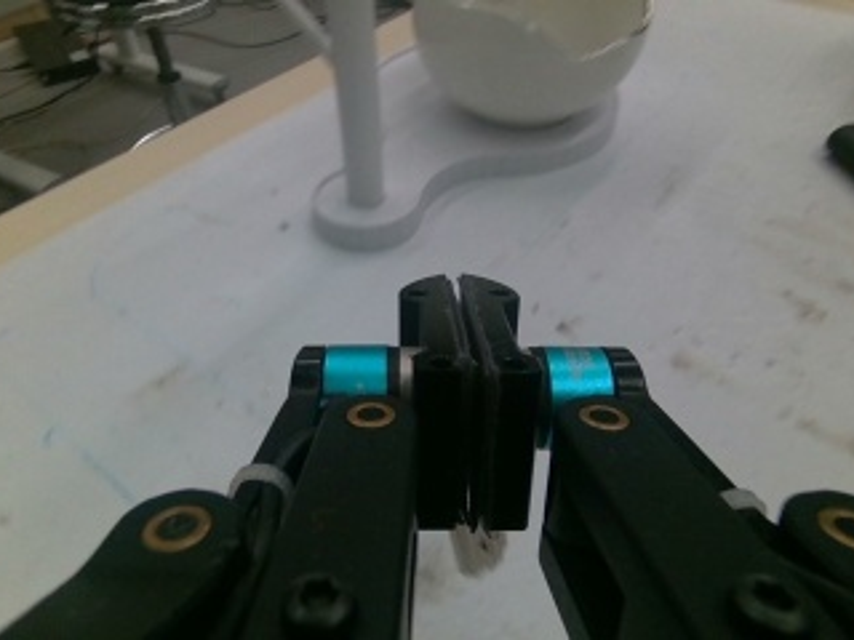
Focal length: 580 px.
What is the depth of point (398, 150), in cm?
34.2
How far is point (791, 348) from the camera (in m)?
0.26
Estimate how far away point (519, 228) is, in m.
0.31
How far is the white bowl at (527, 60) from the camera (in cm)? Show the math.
Real span ≈ 11.5 cm
Opposite edges: (425, 62), (633, 62)
Span in the image = 633 − 425 = 208 px
Depth = focal length × real span ÷ span in the image = 580 × 11.5 ÷ 208 = 32.1 cm
